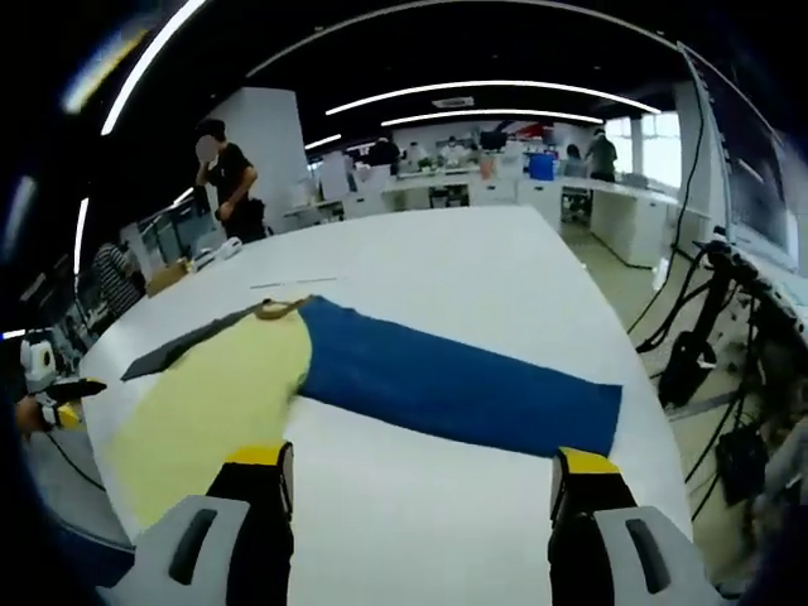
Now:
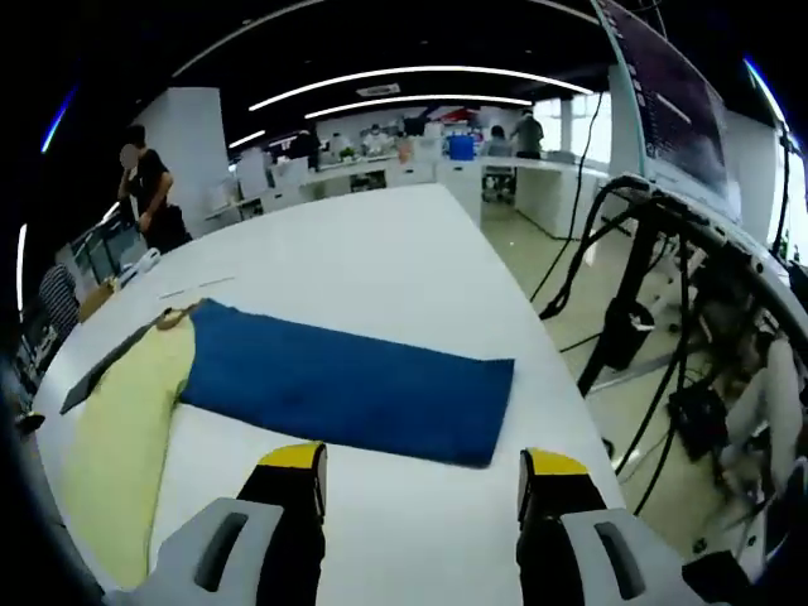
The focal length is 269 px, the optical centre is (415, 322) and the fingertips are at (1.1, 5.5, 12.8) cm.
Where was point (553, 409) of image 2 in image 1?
[648, 436]
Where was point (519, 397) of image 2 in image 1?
[625, 418]
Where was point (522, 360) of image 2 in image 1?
[626, 387]
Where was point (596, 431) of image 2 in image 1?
[680, 463]
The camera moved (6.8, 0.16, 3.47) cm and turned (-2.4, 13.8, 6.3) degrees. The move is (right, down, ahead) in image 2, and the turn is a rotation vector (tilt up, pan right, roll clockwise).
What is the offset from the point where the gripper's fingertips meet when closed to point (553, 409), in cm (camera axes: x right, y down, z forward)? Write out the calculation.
Same point in image 1: (648, 436)
Lens distortion: too large to triangulate
Depth ≈ 16.6 cm
Right of the camera ≈ 9.8 cm
Down from the camera ≈ 6.2 cm
Offset = (right, down, depth) − fingertips = (9.8, 6.2, 16.6) − (1.1, 5.5, 12.8) = (8.7, 0.7, 3.8) cm
Is that point where the fingertips would close? no
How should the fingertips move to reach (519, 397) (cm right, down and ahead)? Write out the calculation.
Same point in image 1: (625, 418)
Lens distortion: too large to triangulate
Depth ≈ 17.9 cm
Right of the camera ≈ 7.5 cm
Down from the camera ≈ 5.4 cm
Offset = (right, down, depth) − fingertips = (7.5, 5.4, 17.9) − (1.1, 5.5, 12.8) = (6.4, -0.1, 5.1) cm
Is that point where the fingertips would close? no
